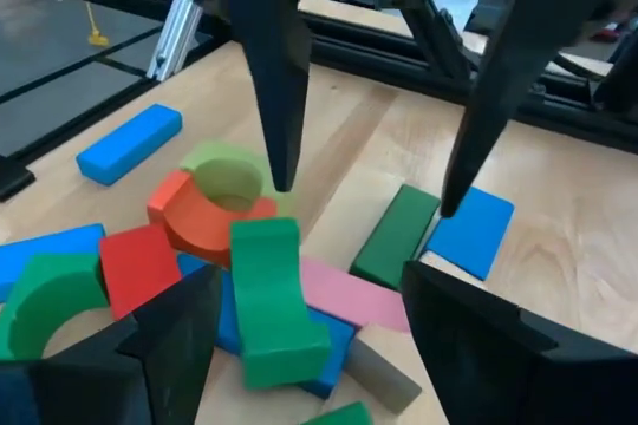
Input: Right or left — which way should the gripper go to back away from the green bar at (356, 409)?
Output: left
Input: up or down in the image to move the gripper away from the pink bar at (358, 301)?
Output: up
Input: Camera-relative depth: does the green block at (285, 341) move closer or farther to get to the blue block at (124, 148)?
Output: farther
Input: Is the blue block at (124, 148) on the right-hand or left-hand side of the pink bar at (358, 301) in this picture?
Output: left
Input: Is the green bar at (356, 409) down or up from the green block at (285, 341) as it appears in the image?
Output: down
